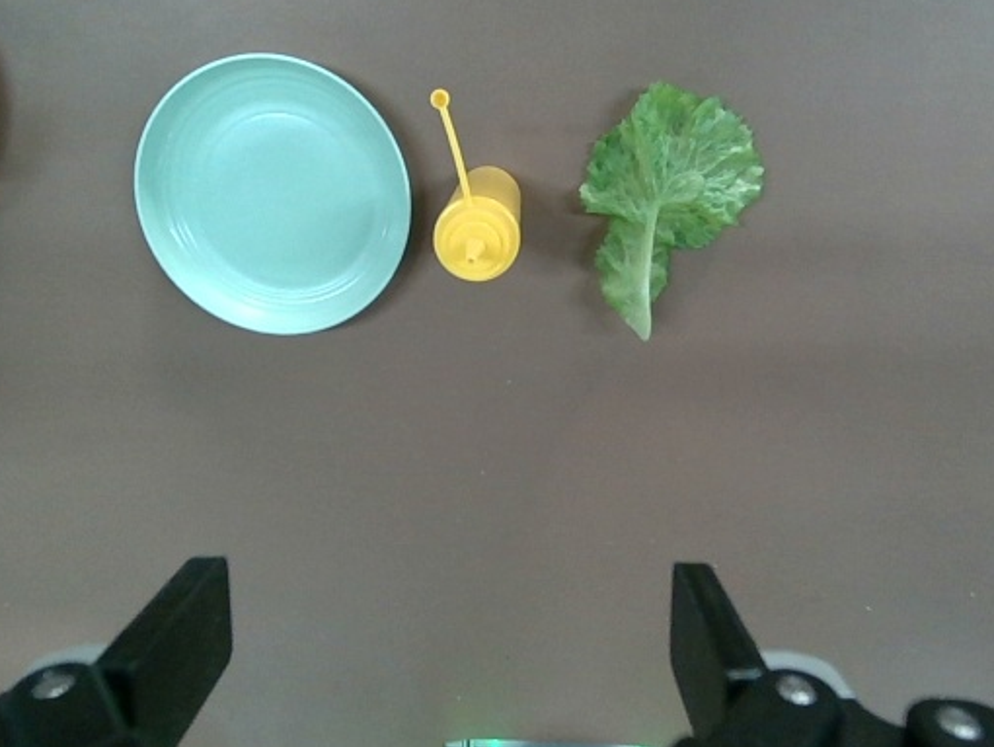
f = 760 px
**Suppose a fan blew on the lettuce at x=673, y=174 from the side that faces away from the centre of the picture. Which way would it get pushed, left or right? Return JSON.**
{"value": "left"}

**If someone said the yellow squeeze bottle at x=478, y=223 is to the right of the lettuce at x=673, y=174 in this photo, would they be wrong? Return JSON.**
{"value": "yes"}

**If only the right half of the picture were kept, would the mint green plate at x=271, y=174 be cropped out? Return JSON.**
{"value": "yes"}

